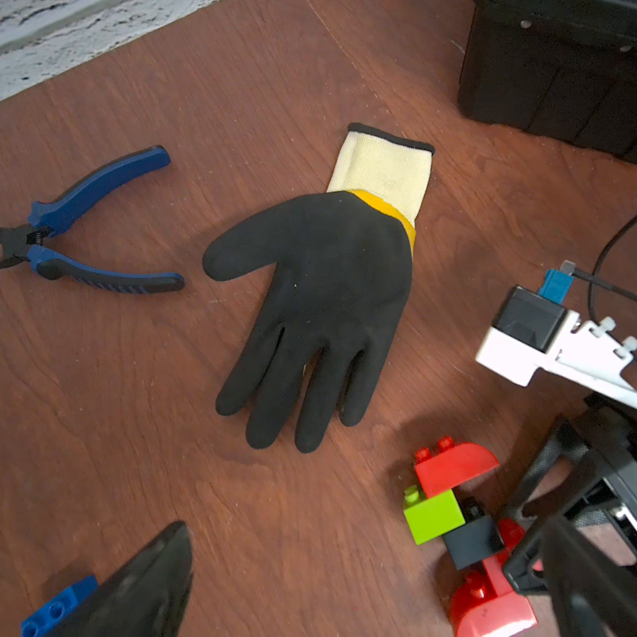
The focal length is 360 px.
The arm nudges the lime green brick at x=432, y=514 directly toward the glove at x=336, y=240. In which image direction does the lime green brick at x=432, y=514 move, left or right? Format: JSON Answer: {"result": "left"}
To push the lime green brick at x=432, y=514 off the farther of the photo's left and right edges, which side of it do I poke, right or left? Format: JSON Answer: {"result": "right"}
